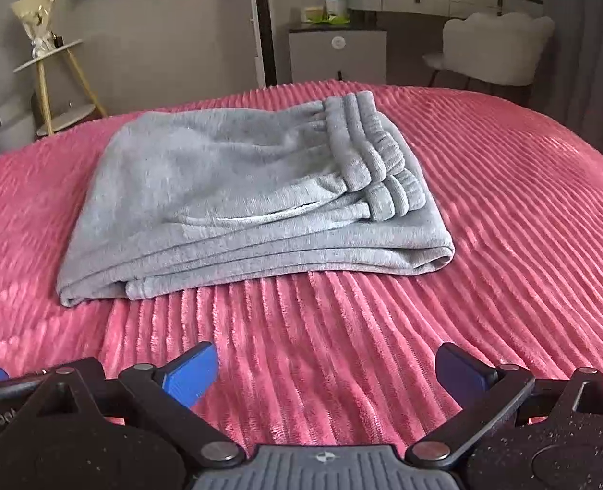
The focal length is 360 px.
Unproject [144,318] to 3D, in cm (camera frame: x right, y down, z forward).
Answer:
(-12.3, 5.5, 25.7)

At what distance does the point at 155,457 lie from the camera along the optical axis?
5.1cm

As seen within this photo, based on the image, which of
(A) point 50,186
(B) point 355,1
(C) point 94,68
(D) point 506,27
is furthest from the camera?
(C) point 94,68

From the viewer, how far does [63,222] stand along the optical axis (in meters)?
0.371

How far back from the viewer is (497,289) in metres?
0.248

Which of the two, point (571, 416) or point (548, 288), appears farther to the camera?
point (548, 288)

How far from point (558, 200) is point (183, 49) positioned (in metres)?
2.140

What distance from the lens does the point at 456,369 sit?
10.4 centimetres

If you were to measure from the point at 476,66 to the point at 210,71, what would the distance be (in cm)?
148.0

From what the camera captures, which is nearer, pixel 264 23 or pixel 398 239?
pixel 398 239

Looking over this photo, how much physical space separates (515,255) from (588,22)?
149.1 cm

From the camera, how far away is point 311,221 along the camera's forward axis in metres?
0.264

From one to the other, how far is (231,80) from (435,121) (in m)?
1.809

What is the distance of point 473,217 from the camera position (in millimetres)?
311

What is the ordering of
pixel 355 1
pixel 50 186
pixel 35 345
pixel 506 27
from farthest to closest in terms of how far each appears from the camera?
pixel 355 1 > pixel 506 27 > pixel 50 186 > pixel 35 345

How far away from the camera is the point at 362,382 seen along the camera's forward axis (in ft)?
0.662

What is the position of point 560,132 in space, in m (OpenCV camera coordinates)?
(0.433, -0.199, 0.468)

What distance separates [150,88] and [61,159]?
179.8cm

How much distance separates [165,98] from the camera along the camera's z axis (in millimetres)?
2043

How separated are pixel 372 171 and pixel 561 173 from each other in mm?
294

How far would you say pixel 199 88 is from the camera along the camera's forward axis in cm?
201.0

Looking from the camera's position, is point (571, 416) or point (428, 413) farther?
point (428, 413)

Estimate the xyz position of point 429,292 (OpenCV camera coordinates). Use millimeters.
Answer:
(96, 35, 256)
